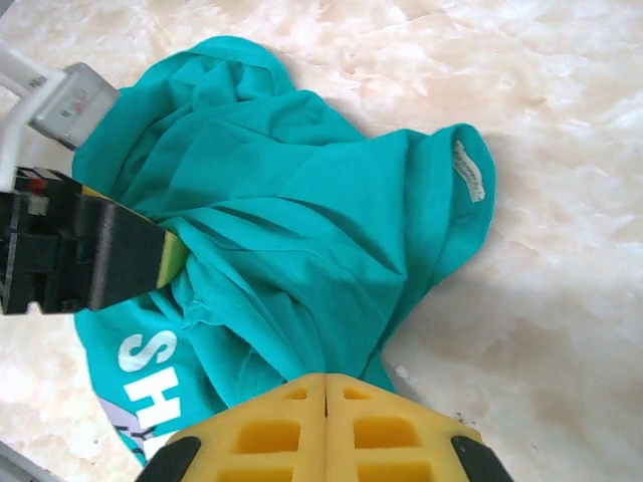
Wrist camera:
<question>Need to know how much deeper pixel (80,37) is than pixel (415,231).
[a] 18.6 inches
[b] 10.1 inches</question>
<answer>b</answer>
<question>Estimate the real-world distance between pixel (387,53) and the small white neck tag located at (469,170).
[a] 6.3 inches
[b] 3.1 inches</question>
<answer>a</answer>
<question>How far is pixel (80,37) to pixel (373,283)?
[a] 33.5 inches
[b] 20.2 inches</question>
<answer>b</answer>
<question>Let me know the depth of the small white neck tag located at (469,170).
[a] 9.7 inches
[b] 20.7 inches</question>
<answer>a</answer>
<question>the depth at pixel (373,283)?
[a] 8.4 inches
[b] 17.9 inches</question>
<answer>a</answer>
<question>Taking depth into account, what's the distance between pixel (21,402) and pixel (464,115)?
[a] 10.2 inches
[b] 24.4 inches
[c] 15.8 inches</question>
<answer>c</answer>
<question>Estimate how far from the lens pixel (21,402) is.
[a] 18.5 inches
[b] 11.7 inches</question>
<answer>b</answer>
